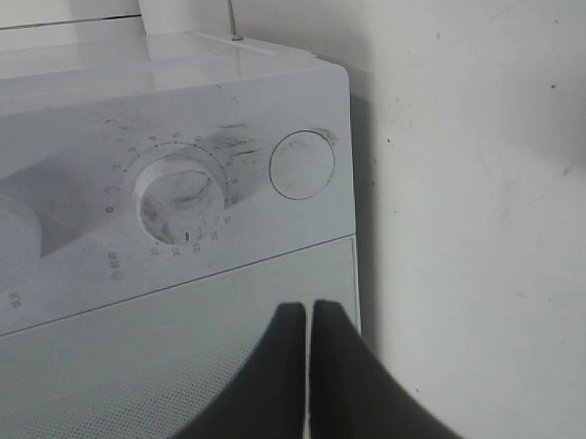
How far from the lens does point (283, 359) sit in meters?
0.090

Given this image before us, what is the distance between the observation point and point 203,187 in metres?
0.220

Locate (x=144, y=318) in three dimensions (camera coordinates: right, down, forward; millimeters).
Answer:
(-72, 48, 252)

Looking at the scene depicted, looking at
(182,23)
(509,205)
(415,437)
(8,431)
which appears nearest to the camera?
(415,437)

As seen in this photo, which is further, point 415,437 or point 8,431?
point 8,431

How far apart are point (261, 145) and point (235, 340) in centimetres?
10.8

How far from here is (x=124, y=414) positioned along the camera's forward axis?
0.882 ft

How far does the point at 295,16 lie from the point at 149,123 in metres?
0.161

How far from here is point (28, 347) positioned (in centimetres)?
23.5

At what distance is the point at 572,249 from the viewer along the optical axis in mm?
167

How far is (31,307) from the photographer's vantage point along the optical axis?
0.752 feet

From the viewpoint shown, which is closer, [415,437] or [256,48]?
[415,437]

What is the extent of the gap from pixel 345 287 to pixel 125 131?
0.147 m

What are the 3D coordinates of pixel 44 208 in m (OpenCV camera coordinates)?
(-0.102, -0.005, 0.215)

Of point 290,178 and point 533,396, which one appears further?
point 290,178

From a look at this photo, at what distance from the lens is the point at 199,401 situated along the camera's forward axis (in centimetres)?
28.4

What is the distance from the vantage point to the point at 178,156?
0.226m

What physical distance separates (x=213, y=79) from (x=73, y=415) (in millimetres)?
176

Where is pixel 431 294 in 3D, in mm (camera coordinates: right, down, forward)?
(69, 38, 255)

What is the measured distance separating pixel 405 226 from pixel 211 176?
10.5 cm

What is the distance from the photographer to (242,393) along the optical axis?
0.261 feet

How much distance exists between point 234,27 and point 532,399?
0.388 m

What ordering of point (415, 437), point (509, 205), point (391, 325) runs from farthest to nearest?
point (391, 325) > point (509, 205) > point (415, 437)
